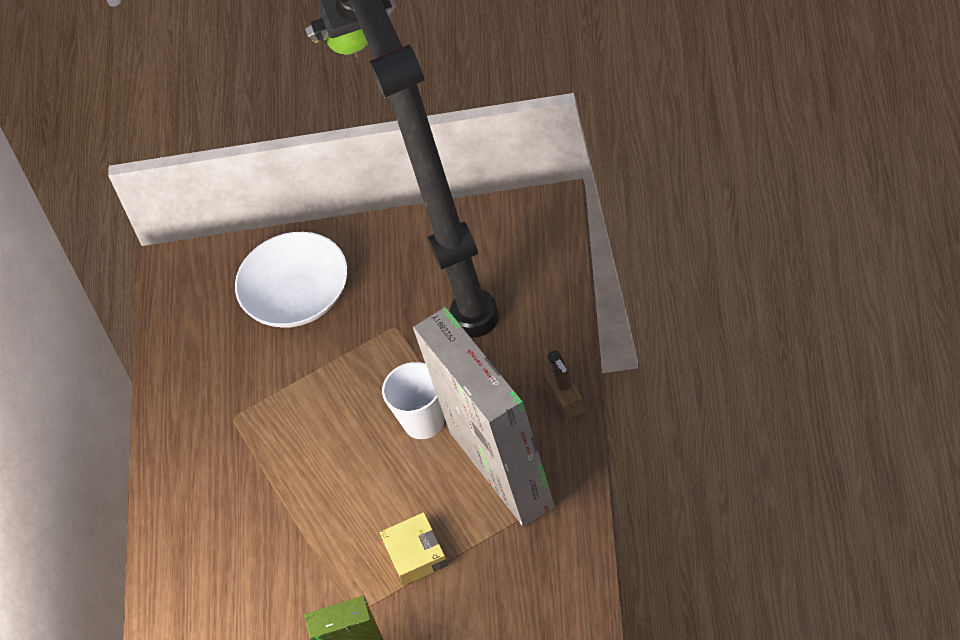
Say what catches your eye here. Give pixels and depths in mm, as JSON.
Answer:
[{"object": "box", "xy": [414, 548], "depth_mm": 3878}, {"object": "cup", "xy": [414, 400], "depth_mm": 4042}]

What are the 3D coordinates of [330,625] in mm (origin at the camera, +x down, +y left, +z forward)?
(417, 204, 3685)

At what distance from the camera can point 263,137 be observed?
5.243m

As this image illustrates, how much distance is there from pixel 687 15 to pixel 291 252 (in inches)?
50.87

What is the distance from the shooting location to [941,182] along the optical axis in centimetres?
488.3

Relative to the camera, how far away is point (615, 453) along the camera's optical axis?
467.5 cm

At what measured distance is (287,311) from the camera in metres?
4.203

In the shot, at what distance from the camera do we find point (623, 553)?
4.557 m

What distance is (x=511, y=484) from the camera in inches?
149.96

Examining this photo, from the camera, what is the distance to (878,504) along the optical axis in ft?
14.835

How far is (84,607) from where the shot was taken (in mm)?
4175

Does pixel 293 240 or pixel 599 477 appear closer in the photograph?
pixel 599 477

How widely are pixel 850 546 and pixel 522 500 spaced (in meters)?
0.851

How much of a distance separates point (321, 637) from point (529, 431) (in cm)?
40.3

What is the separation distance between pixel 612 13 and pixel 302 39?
62.3 centimetres

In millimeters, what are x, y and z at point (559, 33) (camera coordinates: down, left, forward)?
(-558, -155, 5258)

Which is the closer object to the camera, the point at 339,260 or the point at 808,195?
the point at 339,260

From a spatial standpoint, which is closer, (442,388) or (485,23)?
(442,388)
